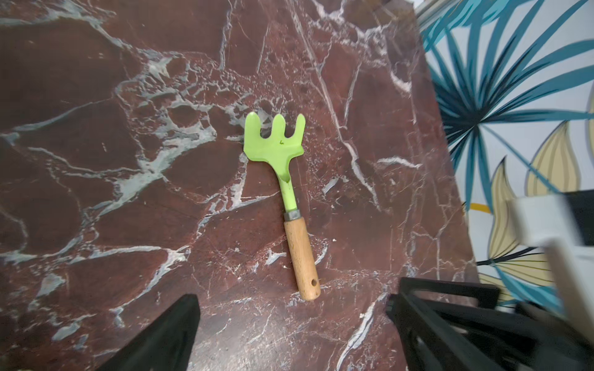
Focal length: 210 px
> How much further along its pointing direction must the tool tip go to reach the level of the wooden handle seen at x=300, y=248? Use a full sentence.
The remaining forward travel before the fingers are even with the wooden handle seen at x=300, y=248 is 10.4 centimeters.
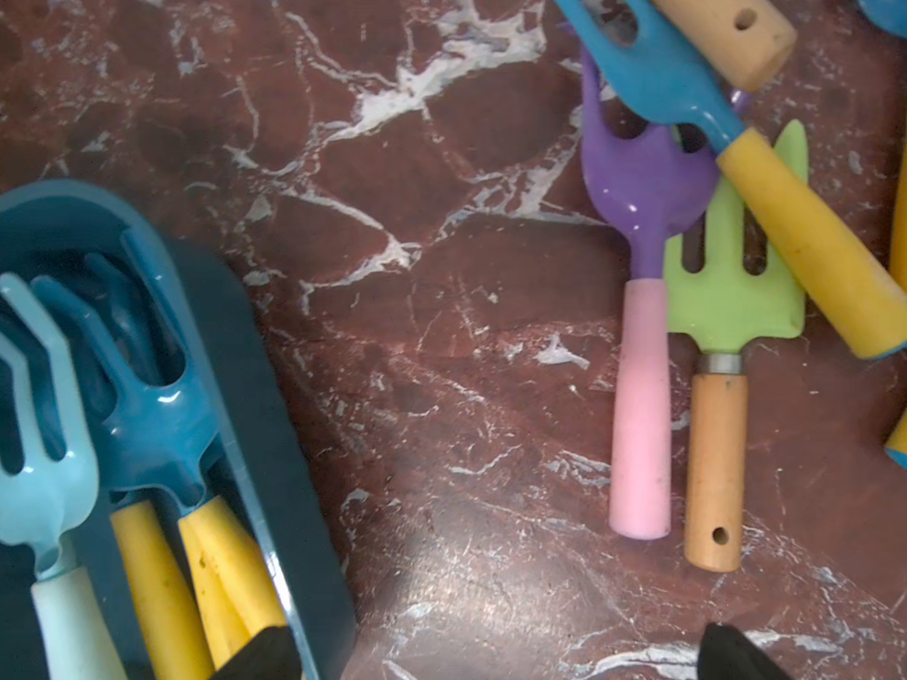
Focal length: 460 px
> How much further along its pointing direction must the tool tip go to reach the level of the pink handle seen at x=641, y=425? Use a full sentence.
The remaining forward travel before the fingers are even with the pink handle seen at x=641, y=425 is 10.7 centimeters.
